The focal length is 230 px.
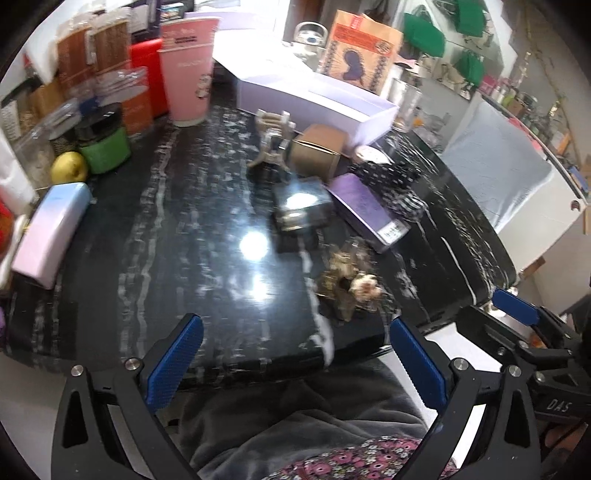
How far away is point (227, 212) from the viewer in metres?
0.20

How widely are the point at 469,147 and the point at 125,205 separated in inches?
42.84

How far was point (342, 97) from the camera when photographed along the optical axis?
0.42 meters

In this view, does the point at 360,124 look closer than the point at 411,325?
No

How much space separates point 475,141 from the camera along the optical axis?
0.63 metres

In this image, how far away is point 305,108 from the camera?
0.900ft

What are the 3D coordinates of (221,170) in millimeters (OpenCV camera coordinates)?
(-83, -89, 234)

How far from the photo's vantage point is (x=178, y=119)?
27.3cm

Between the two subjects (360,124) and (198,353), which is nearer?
(198,353)

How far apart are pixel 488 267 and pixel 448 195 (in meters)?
0.14

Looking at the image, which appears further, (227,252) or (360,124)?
(360,124)

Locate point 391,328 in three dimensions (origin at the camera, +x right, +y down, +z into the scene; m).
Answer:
(0.050, 0.041, 0.105)

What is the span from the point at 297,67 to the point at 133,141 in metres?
0.37

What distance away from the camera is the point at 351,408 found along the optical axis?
274 millimetres

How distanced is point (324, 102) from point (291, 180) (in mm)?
353

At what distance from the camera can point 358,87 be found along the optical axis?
0.41 metres

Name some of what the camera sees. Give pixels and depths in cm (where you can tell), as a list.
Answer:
- dark shiny box (301, 209): 17.3 cm
- purple flat box (368, 214): 20.8 cm
- small doll clip (367, 287): 14.5 cm
- yellow fruit (68, 170)
- pastel case (52, 229)
- open lilac box (314, 100)

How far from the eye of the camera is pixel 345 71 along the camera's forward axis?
0.39m
